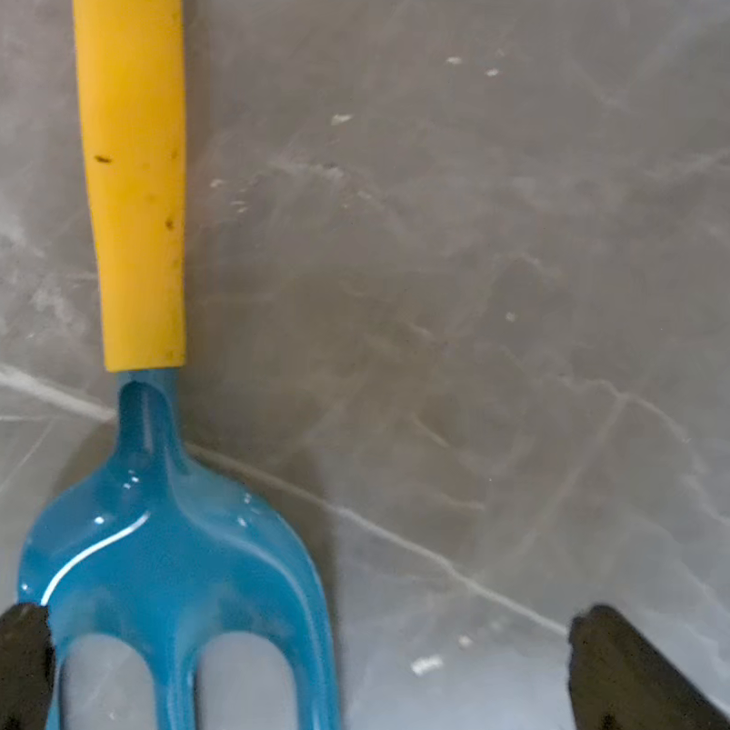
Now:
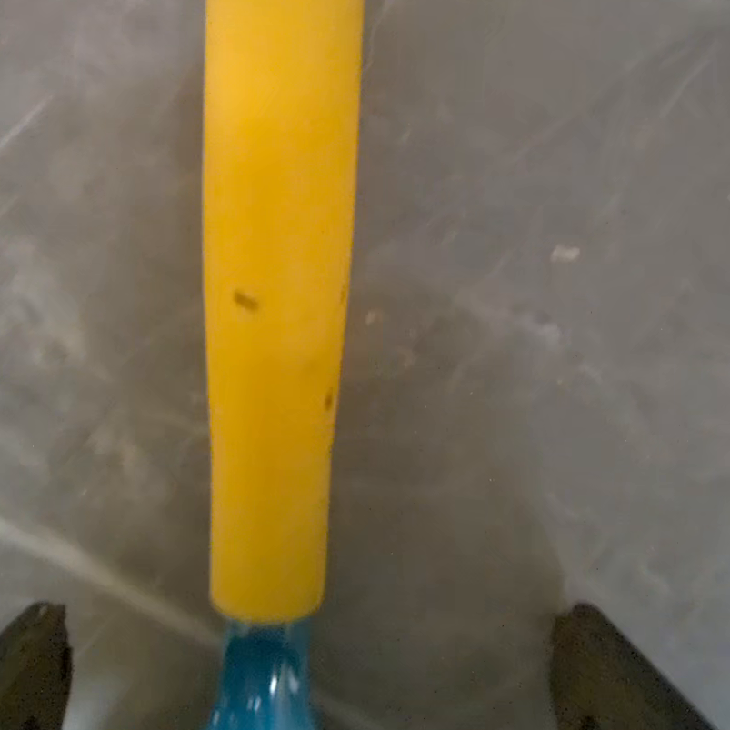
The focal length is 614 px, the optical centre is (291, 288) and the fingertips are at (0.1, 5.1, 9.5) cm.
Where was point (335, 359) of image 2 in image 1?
[176, 198]
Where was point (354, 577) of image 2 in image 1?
[215, 364]
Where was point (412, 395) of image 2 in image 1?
[246, 232]
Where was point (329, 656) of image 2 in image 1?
[203, 420]
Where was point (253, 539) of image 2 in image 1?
[126, 315]
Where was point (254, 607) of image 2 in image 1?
[133, 363]
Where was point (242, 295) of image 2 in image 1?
[100, 157]
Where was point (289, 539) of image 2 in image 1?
[153, 315]
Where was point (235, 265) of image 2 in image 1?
[98, 142]
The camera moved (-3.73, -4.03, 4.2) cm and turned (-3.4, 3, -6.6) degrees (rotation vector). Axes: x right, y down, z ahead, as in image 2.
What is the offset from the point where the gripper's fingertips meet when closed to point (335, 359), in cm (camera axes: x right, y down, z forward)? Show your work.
Same point in image 1: (176, 198)
Lens distortion: small
Without the rotation = (176, 198) rotated by (3.4, -3, 6.6) degrees = (154, 144)
Shift in y = 144 - 359 = -215 px
Pixels from centre = 144 - 288 = -144 px
Depth = (focal length · move down - pixels from centre · move ahead) / shift = (614 · (-4.03) - (-144) · 4.2) / (-215) = (-2474.42 - (-604.8)) / (-215) = -1869.62 / (-215) = 8.7 cm
Right of the camera = (x - centre x) · depth / focal length = (335 - 291) · 8.7 / 614 = 0.6 cm
Down from the camera = (y - centre y) · depth / focal length = (359 - 288) · 8.7 / 614 = 1.0 cm
Offset = (right, down, depth) - fingertips = (0.6, 1.0, 8.7) - (0.1, 5.1, 9.5) = (0.5, -4.1, -0.8) cm
If I closed now, would that point be between the fingertips? no
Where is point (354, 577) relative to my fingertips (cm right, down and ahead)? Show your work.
Same point in image 1: (215, 364)
Lens distortion: small
Without the rotation = (215, 364) rotated by (3.4, -3, 6.6) degrees = (176, 317)
Shift in y = 317 - 577 = -260 px
Pixels from centre = 317 - 288 = 29 px
Depth = (focal length · move down - pixels from centre · move ahead) / shift = (614 · (-4.03) - 29 · 4.2) / (-260) = (-2474.42 - 121.8) / (-260) = -2596.22 / (-260) = 10.0 cm
Right of the camera ≈ 1.0 cm
Down from the camera ≈ 4.4 cm
Offset = (right, down, depth) - fingertips = (1.0, 4.4, 10.0) - (0.1, 5.1, 9.5) = (0.9, -0.7, 0.5) cm
If I closed now, would that point be between the fingertips? maybe
